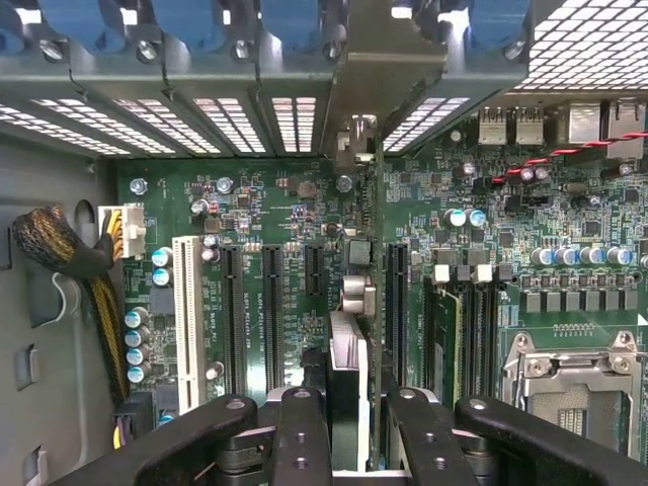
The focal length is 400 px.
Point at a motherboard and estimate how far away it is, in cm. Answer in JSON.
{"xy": [513, 301], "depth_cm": 20.6}
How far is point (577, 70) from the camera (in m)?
0.14
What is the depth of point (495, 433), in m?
0.09
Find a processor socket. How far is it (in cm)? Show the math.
Position in the image: (583, 390)
Opposite edges: (501, 392), (640, 395)
Apparent size = √((640 - 501)² + (395 - 392)²) = 139 px
True size ≈ 7.6 cm
Depth = focal length × true size / apparent size = 400 × 7.6 / 139 = 21.9 cm
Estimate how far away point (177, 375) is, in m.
0.20
